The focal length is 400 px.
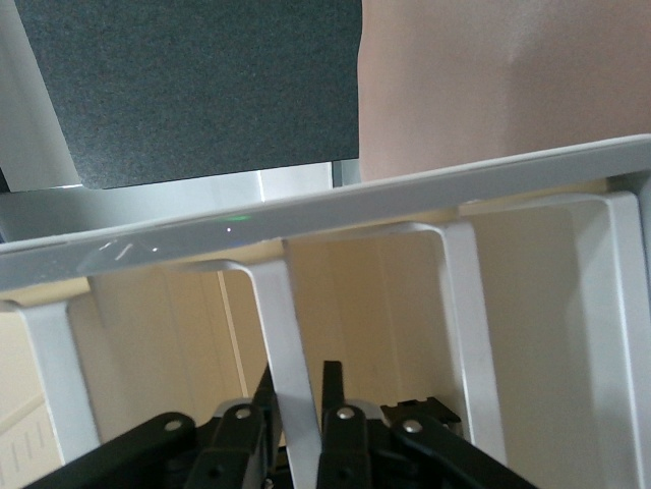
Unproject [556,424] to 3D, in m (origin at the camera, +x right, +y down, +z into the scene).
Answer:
(0.117, 0.090, 0.200)

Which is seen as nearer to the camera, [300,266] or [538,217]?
[538,217]

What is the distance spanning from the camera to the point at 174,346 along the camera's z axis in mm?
199

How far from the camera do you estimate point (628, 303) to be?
0.506 ft

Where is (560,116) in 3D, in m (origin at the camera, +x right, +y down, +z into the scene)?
(0.122, -0.069, 0.204)

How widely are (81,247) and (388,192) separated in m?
0.09

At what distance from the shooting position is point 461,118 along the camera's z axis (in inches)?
11.82

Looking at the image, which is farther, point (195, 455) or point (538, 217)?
point (538, 217)

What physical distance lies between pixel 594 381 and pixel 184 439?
17.4 centimetres

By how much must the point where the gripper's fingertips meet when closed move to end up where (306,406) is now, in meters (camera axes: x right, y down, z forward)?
(0.003, -0.009, -0.031)

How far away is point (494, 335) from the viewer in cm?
18.4

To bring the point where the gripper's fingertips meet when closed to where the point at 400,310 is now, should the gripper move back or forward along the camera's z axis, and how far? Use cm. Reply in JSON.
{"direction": "forward", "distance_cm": 5.5}

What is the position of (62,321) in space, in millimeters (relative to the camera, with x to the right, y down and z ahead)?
(-81, 22, 119)

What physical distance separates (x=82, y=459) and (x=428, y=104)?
13.60 inches

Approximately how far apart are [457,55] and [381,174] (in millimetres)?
219

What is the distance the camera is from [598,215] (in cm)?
15.4

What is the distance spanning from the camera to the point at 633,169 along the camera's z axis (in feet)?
0.46

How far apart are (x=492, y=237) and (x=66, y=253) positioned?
6.20 inches

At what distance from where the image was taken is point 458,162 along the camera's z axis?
0.32m

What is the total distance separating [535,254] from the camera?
0.587 feet

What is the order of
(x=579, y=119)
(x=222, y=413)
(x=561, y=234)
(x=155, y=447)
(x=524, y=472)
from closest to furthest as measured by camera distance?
(x=155, y=447) → (x=222, y=413) → (x=561, y=234) → (x=579, y=119) → (x=524, y=472)

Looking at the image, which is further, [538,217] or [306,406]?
[538,217]

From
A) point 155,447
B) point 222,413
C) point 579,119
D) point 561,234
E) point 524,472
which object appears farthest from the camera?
point 524,472

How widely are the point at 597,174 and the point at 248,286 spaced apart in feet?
0.73

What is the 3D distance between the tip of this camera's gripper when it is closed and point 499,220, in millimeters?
112

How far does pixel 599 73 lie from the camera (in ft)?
0.59

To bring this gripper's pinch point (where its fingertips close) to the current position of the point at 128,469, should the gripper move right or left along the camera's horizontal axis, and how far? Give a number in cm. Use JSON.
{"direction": "left", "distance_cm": 3.8}
